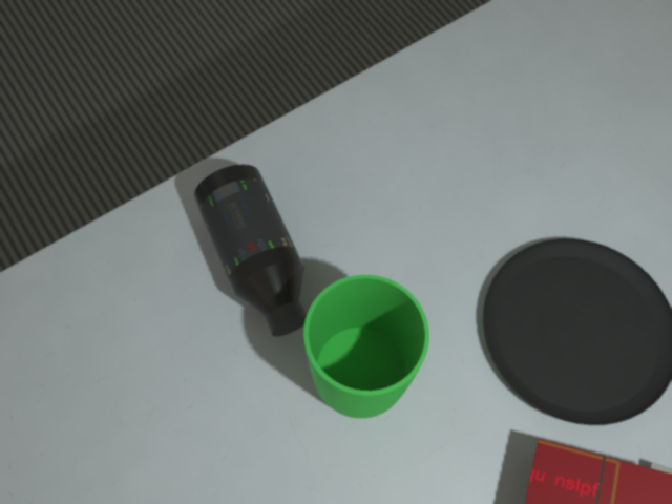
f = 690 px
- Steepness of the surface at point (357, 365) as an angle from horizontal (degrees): 0
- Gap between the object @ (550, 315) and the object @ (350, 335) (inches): 2.4
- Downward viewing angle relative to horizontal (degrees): 66
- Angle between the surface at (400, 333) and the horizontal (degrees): 87
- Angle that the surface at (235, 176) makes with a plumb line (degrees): 77
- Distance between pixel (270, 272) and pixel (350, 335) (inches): 3.4
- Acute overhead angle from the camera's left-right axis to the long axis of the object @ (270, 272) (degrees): 66
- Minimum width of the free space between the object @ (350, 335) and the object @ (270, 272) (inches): 0.5
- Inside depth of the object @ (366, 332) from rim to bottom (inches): 3.8
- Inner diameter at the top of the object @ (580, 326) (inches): 5.9
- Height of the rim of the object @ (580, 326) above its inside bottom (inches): 0.4
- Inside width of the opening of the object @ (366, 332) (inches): 3.0
